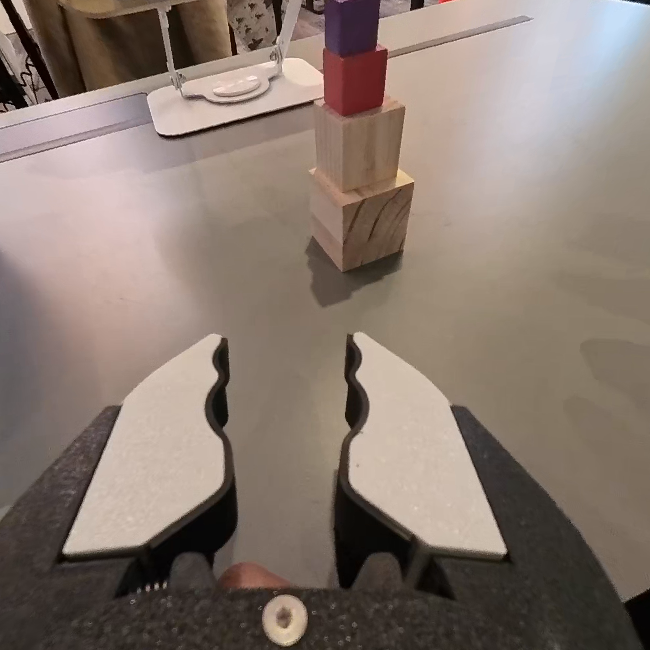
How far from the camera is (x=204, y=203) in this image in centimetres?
33.5

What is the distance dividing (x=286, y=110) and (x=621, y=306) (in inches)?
15.64

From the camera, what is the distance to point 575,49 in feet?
1.71

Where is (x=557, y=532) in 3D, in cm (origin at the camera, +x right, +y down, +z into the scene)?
(4.0, 3.6, 6.4)

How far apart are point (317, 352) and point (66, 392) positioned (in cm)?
15.3

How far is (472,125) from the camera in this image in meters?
0.40

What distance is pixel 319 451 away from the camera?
17.7 cm

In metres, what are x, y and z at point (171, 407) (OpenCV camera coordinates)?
(-0.039, 0.021, 0.086)

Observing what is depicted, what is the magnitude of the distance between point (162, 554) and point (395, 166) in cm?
23.9

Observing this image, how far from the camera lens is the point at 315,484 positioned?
0.17 m

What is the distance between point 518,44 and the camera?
0.55m

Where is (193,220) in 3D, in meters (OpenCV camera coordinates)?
(-0.117, -0.088, 0.319)

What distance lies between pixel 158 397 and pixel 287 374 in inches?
4.81

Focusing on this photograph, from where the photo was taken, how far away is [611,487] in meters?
0.17

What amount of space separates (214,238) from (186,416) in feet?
0.79

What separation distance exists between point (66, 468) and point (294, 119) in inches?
17.94

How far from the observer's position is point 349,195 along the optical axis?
23.7cm

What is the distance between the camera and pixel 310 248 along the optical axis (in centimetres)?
28.6
